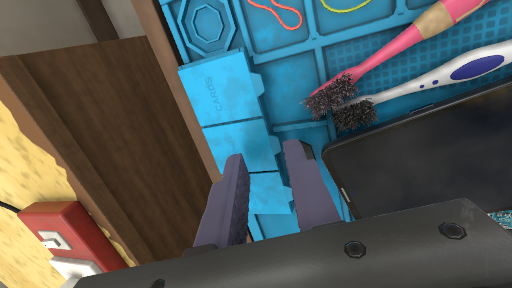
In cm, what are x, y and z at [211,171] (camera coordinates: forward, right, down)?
(19.6, -3.7, 2.3)

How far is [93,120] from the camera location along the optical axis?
284 mm

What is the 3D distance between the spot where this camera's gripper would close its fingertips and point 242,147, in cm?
2.2

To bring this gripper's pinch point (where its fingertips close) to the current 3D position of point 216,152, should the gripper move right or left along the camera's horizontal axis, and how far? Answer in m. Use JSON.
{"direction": "left", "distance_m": 0.036}

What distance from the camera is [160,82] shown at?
1.282 ft

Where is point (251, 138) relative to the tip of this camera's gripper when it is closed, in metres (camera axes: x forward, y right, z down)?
(0.008, -0.009, -0.014)

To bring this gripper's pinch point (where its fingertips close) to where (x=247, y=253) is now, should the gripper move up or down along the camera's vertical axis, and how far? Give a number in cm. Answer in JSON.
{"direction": "down", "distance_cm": 1.8}

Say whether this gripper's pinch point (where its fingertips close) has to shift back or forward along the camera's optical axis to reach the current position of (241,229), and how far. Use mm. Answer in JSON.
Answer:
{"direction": "back", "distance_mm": 48}

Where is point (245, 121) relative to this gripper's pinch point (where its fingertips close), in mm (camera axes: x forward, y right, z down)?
(3, -13, -25)

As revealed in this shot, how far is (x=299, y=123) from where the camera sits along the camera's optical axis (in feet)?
0.501

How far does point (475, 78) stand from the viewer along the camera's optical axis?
116 millimetres

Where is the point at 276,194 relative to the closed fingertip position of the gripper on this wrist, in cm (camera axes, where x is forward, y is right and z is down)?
(2.5, 0.9, 2.7)

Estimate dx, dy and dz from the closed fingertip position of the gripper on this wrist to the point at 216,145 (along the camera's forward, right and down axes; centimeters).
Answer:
(2.0, -3.5, -0.9)

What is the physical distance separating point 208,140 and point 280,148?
5.3 centimetres

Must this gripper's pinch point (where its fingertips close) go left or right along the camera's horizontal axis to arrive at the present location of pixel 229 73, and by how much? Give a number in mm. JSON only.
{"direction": "left", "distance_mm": 22}

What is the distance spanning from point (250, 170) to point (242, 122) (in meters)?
0.038

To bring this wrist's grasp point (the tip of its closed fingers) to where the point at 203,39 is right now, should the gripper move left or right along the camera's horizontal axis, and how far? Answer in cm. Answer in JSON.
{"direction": "left", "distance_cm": 3.9}

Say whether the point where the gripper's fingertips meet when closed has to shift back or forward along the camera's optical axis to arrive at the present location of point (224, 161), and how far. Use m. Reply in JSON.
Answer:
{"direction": "forward", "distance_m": 0.025}

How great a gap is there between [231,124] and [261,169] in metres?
0.039

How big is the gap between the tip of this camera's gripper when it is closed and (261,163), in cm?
1.6
